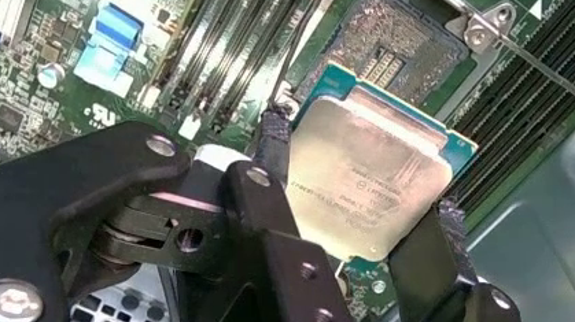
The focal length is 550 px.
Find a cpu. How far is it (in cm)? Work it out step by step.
Location: (375, 174)
Edge pixels: (291, 132), (426, 211)
Size in the image = sqrt((426 - 291)**2 + (211 - 132)**2) = 156 px
True size ~ 4.3 cm
Depth = focal length * true size / size in the image = 550 * 4.3 / 156 = 15.2 cm
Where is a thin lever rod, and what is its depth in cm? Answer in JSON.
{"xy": [533, 62], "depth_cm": 20.1}
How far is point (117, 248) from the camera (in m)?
0.099
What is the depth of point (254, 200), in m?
0.102
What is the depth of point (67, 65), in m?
0.238
